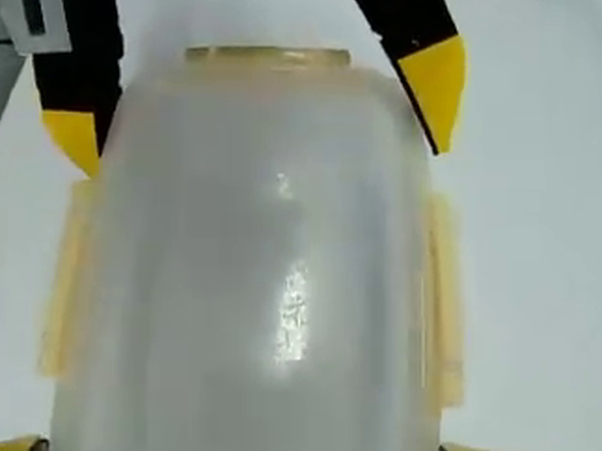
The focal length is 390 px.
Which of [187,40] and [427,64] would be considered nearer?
[427,64]

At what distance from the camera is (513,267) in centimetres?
18.8

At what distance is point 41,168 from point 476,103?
0.897 ft

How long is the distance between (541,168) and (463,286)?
0.348 feet

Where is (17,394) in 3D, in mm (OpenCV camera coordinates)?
(-138, 81, 144)

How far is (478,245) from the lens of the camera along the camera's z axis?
191 millimetres

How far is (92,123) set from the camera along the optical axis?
0.375 ft

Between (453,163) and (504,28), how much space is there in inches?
7.01

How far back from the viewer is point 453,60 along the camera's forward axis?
0.321 feet

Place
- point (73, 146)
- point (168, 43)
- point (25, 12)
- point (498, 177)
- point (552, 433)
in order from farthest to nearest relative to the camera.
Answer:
point (168, 43) → point (498, 177) → point (552, 433) → point (73, 146) → point (25, 12)

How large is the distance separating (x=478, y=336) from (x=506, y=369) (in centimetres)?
2.3

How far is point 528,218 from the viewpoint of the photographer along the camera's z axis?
0.201 m

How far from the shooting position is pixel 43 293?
16.7 cm

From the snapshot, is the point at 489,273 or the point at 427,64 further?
the point at 489,273

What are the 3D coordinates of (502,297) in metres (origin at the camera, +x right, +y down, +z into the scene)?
(0.104, 0.033, 0.181)

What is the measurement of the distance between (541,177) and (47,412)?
0.998ft

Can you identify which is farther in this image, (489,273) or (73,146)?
(489,273)

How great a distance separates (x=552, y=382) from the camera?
0.538 ft

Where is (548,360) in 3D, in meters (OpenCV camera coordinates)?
(0.133, 0.064, 0.169)

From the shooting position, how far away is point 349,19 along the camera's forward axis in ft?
0.846

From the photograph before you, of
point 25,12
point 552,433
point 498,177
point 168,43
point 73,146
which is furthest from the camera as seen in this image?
point 168,43

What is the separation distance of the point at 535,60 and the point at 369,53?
154 mm

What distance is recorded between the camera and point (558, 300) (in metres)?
0.182
